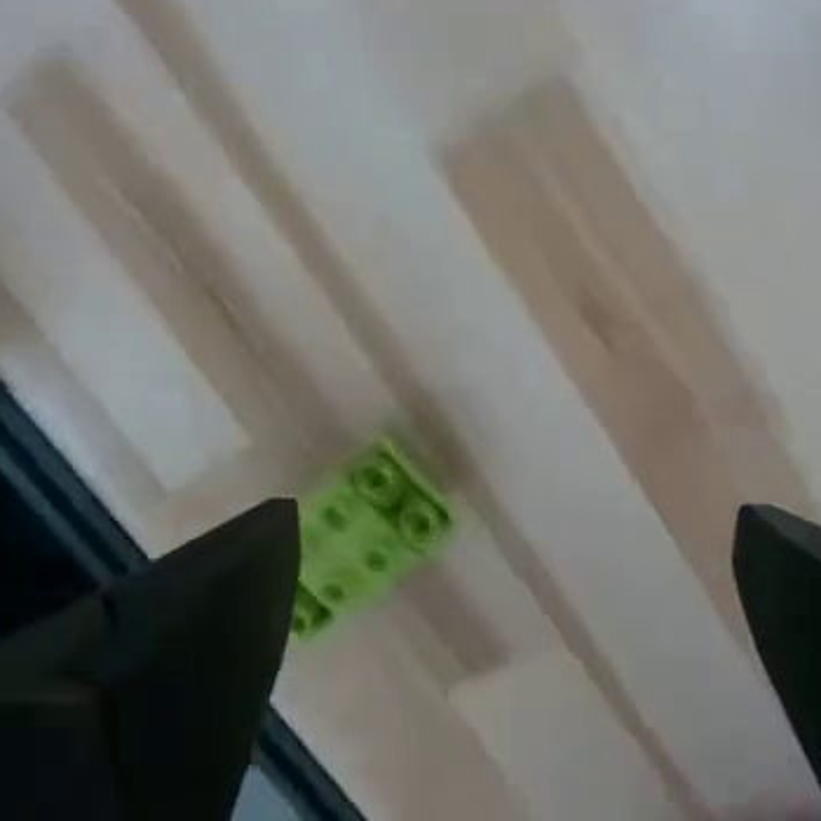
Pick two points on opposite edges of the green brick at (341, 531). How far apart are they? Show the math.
Actual span ≈ 3.5 cm
Endpoints: (312, 493), (386, 589)
Apparent span = √((386 - 312)² + (589 - 493)²) = 121 px
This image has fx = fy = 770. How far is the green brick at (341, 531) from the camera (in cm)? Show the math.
Distance from the camera = focal length · actual span / apparent span = 770 · 3.5 / 121 = 22.3 cm
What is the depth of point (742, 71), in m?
0.177
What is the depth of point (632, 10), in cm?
17.5
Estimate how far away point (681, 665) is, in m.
0.232
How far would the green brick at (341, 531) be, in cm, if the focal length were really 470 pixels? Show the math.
Distance from the camera = focal length · actual span / apparent span = 470 · 3.5 / 121 = 13.6 cm
